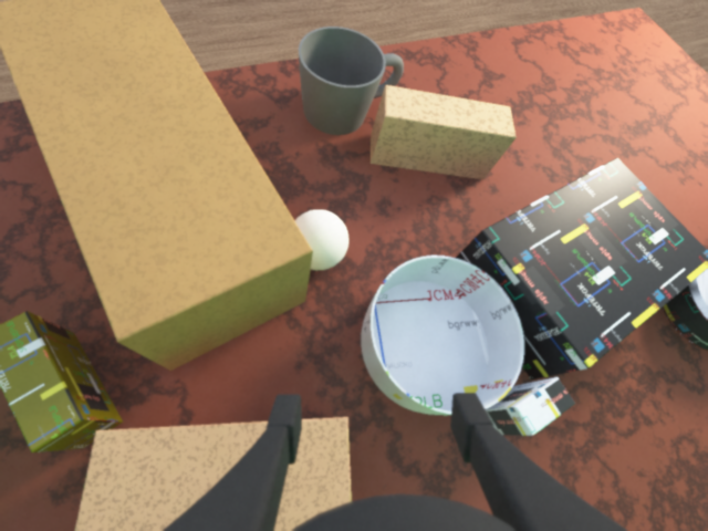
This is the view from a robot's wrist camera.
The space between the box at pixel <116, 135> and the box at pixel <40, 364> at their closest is 1.4in.
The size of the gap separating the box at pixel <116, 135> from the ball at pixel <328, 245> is 0.2in.
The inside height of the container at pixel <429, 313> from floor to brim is 1.6in.
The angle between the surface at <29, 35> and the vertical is 90°.
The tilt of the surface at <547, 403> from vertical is 90°.
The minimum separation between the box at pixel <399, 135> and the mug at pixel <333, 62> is 0.3in.
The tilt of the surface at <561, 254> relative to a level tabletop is 0°.
